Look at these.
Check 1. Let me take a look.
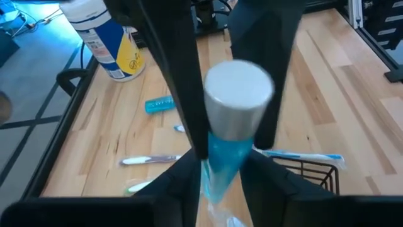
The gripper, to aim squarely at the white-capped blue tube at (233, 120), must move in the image up.
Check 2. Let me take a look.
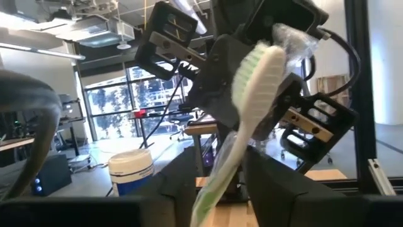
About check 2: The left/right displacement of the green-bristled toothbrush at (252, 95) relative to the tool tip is 0.5 in right.
